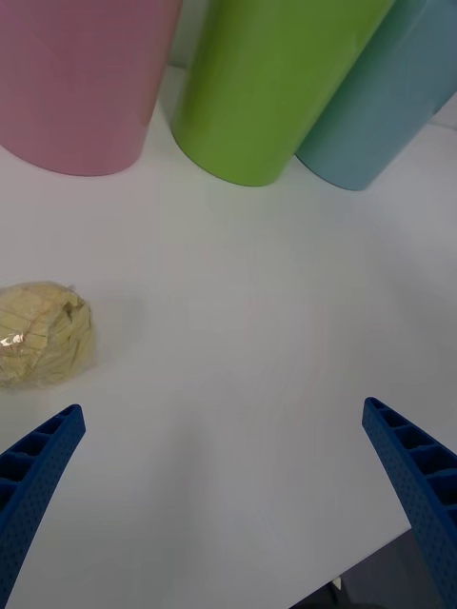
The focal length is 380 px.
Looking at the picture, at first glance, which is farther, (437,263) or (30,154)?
(437,263)

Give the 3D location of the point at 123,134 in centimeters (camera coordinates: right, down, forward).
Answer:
(-9.2, -15.3, 33.0)

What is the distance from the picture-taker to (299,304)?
357mm

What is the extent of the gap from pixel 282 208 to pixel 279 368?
0.710 ft

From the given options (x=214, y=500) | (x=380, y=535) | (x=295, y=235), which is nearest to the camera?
(x=214, y=500)

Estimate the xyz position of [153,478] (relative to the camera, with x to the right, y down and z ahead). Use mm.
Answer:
(-43, 102, 220)

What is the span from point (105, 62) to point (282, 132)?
18.7 cm

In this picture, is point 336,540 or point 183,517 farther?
point 336,540

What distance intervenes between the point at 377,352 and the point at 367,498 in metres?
0.14

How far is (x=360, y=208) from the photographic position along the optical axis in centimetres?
51.3

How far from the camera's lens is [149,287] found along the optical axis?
0.30 metres

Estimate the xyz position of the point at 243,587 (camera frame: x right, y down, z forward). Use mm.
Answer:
(9, 160, 210)

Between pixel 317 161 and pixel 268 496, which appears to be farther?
pixel 317 161

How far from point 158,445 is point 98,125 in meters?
0.26

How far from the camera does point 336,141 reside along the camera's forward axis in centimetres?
47.1

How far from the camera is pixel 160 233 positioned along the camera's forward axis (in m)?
0.34

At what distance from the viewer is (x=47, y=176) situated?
1.073 ft

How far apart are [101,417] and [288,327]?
0.576ft

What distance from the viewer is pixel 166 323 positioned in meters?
0.29

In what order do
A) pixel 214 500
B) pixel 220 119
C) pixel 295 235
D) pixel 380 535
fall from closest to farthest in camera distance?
pixel 214 500, pixel 380 535, pixel 220 119, pixel 295 235

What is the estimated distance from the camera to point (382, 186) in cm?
57.8

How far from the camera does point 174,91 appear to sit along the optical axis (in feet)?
1.59

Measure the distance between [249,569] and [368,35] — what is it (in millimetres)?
426
